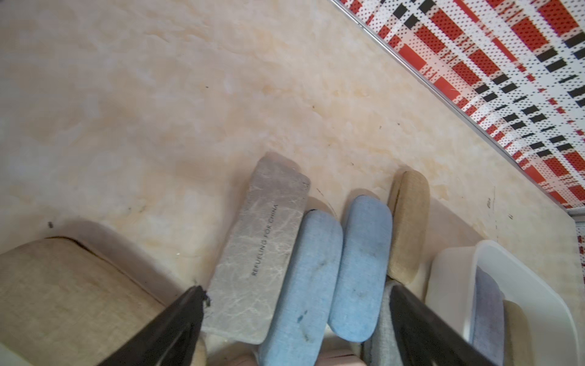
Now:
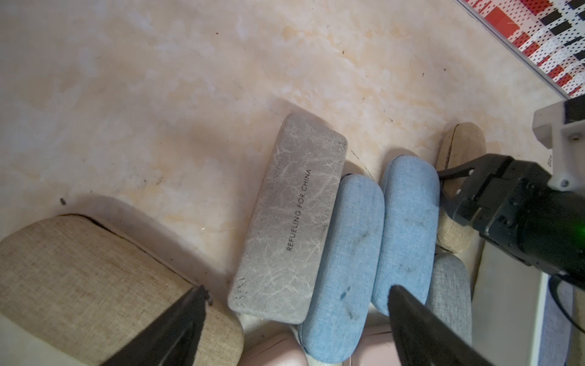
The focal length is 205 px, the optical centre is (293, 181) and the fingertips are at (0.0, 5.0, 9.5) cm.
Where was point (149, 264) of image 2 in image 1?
[126, 284]
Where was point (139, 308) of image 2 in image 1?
[112, 324]
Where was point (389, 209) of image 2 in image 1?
[347, 239]
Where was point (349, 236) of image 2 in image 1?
[308, 264]
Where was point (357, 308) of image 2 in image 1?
[313, 331]
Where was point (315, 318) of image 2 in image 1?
[273, 339]
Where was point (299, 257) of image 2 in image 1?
[262, 281]
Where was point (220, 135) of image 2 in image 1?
[201, 171]
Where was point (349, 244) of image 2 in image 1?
[308, 271]
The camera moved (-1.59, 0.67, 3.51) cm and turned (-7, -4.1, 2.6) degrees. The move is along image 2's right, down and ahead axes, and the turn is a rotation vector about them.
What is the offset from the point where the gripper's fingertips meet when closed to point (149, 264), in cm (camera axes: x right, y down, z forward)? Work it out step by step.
Match in image 1: (126, 284)
Lens distortion: small, but non-square pixels can throw off triangulation
Depth ≈ 14.0 cm
Right of the camera ≈ -9.9 cm
Down from the camera ≈ 5.3 cm
Offset = (right, down, depth) − fingertips = (-9.9, 5.3, 14.0) − (0.0, 5.0, 9.5) = (-9.9, 0.3, 4.5) cm
Would the fingertips close on that exact spot? no
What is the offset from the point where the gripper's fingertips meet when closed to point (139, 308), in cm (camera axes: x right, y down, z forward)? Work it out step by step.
Match in image 1: (112, 324)
Lens distortion: small
Corrected for the turn = (112, 324) rotated by (7, 4.1, -2.6) degrees = (153, 290)
Parallax in y = 290 − 308 = -18 px
Pixels from centre = 290 − 181 = 109 px
Depth = (focal length × move down − pixels from centre × move ahead) / parallax = (205 × 0.67 − 109 × 3.51) / (-18) = (137.35 − 382.59) / (-18) = -245.24 / (-18) = 13.6 cm
Right of the camera ≈ -10.2 cm
Down from the camera ≈ 7.9 cm
Offset = (right, down, depth) − fingertips = (-10.2, 7.9, 13.6) − (0.0, 5.0, 9.5) = (-10.2, 2.9, 4.1) cm
Would the fingertips close on that exact spot? no
